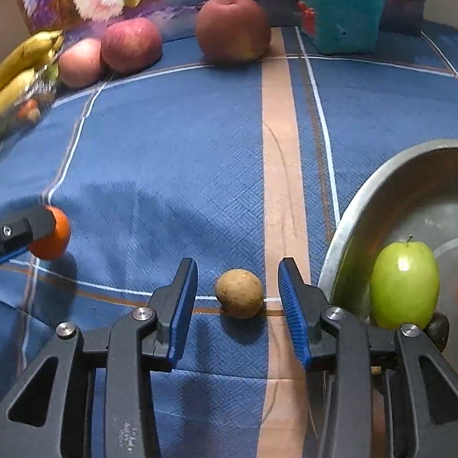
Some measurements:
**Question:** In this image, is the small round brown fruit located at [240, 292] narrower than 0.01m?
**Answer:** no

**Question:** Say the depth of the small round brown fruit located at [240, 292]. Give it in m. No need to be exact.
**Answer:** 0.12m

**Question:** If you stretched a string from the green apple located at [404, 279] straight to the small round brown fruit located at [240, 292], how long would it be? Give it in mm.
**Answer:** 81mm

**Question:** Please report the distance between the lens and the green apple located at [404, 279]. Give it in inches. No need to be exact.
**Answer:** 4in

